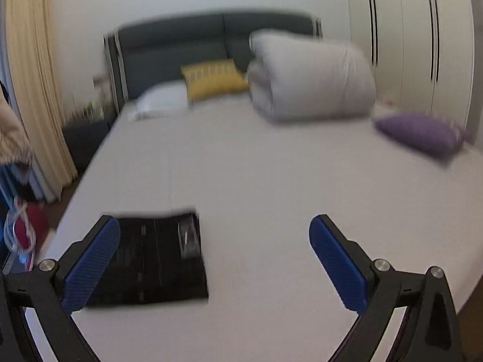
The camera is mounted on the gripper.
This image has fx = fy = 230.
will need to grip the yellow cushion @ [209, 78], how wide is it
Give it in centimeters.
~37.4 centimeters
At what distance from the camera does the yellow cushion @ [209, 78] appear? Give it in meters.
~1.470 meters
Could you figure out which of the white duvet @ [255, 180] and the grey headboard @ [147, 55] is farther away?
the grey headboard
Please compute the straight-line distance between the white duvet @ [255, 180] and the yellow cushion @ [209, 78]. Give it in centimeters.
~96.9 centimeters
